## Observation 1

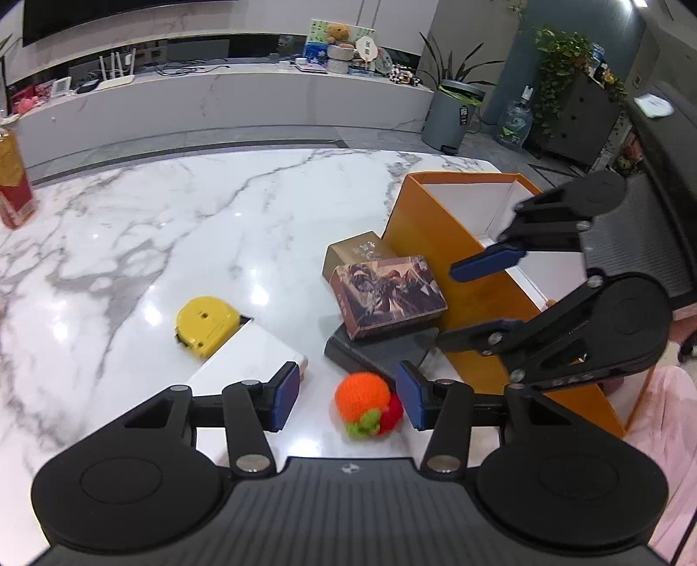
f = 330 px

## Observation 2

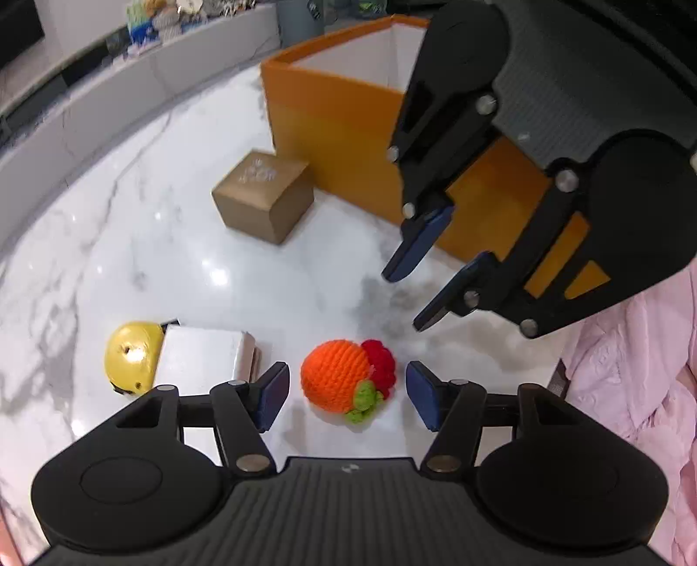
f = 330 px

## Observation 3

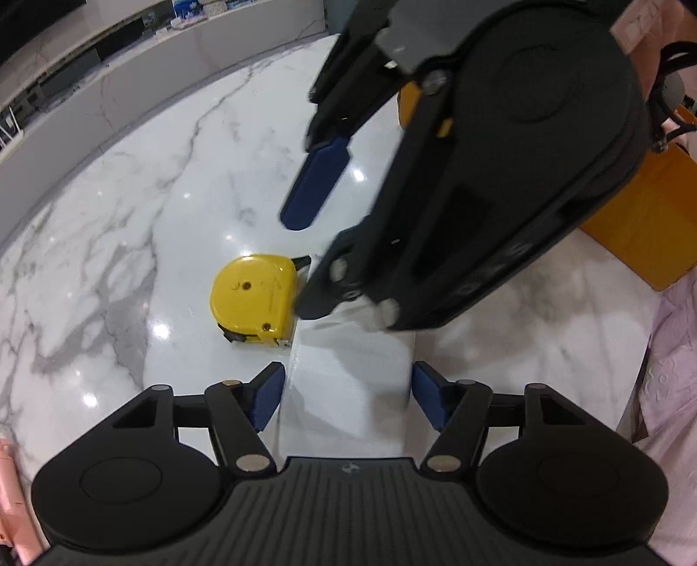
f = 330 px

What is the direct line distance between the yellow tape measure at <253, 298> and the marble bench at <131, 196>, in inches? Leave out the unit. 9.2
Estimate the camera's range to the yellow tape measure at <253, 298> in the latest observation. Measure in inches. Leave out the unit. 8.1
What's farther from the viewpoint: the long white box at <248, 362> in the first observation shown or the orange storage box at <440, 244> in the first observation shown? orange storage box
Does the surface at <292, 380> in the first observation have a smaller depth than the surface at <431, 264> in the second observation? Yes.
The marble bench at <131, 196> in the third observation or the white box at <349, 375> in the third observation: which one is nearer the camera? white box
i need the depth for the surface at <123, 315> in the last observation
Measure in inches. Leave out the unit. 8.9
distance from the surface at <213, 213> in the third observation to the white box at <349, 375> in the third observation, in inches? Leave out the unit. 8.4
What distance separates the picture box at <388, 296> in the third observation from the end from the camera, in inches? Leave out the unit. 10.3
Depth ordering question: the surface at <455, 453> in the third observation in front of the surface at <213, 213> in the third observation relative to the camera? Yes.
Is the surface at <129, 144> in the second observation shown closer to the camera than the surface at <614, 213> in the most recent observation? No.
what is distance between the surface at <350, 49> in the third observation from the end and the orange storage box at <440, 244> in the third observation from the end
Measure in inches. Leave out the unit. 69.1
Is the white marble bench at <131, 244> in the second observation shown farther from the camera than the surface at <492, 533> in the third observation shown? Yes.
